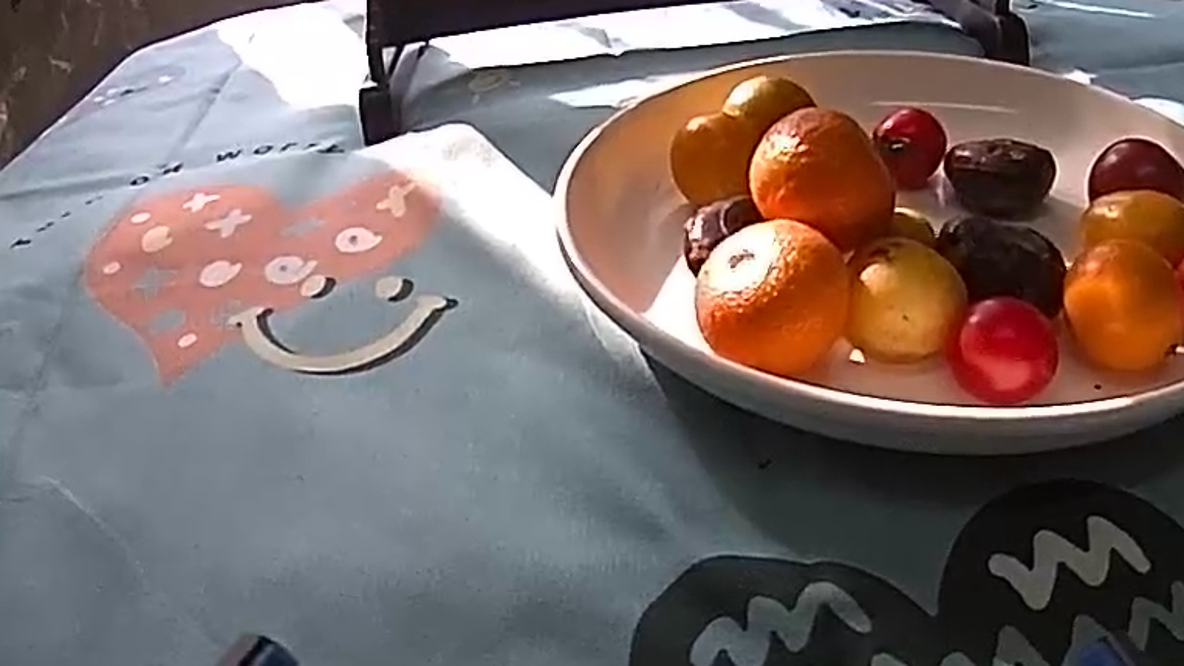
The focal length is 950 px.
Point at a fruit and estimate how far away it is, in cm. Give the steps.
Location: (926, 253)
Edges: (901, 364), (916, 240)
Apparent size = √((916 − 901)² + (364 − 240)²) = 125 px
Real size ≈ 3.5 cm
Depth = focal length × real size / apparent size = 950 × 3.5 / 125 = 26.6 cm
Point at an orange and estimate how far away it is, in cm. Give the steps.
Location: (817, 177)
Edges: (755, 145), (893, 201)
Apparent size = √((893 − 755)² + (201 − 145)²) = 149 px
Real size ≈ 4.4 cm
Depth = focal length × real size / apparent size = 950 × 4.4 / 149 = 28.1 cm
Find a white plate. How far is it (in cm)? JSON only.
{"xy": [633, 160], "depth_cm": 35.7}
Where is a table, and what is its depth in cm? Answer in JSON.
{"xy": [432, 563], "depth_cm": 23.4}
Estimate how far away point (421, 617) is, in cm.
22.1
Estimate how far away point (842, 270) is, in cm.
25.2
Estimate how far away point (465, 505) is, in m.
0.250
